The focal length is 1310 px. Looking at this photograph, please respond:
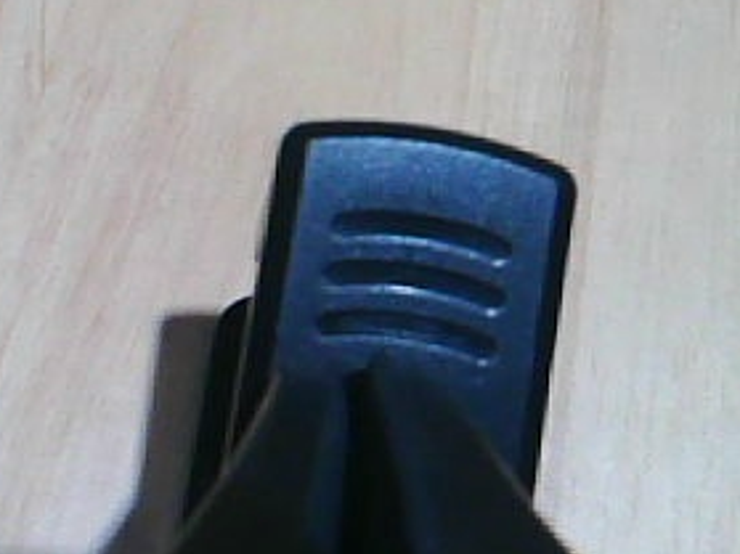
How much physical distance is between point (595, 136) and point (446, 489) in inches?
5.97

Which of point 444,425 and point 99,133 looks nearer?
point 444,425

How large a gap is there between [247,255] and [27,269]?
3.6cm

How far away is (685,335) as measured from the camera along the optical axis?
8.92 inches

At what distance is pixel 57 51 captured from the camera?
22.6 cm

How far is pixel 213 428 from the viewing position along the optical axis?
0.208 m

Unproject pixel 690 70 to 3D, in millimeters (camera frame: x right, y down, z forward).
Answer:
(60, -38, 243)

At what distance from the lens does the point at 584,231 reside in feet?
0.753

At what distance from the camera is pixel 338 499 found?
0.095m

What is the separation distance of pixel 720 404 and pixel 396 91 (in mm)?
76

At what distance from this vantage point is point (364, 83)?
232 mm

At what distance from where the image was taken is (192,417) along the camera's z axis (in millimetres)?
211

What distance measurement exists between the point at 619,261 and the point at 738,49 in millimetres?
51

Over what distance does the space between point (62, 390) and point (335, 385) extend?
10.6cm

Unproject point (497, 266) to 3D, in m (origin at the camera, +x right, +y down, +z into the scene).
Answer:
(0.012, -0.001, 0.127)

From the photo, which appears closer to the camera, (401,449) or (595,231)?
(401,449)

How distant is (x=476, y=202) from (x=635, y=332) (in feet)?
0.346

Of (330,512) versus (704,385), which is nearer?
(330,512)

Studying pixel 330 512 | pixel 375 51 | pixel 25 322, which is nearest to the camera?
pixel 330 512

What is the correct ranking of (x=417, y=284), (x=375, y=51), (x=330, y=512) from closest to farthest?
(x=330, y=512) → (x=417, y=284) → (x=375, y=51)

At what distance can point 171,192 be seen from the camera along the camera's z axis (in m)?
0.221

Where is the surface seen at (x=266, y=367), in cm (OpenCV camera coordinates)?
(-1.0, 0.9, 12.6)

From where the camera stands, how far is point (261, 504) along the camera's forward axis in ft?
0.301
